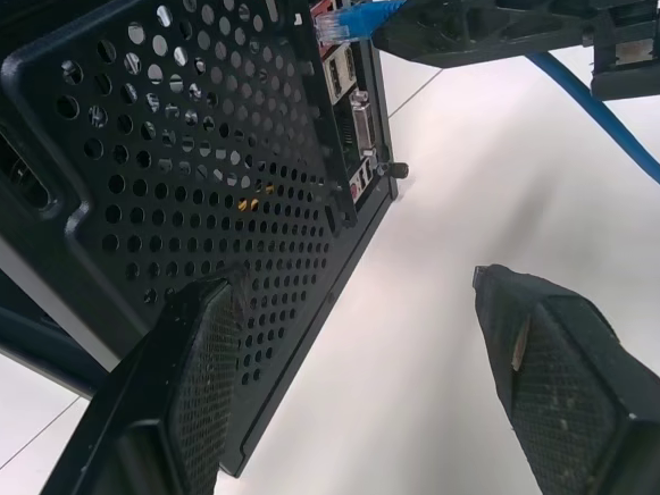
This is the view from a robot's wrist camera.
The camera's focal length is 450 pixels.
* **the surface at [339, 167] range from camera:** 8.2 inches
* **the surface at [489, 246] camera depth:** 9.5 inches
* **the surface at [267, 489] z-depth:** 7.0 inches
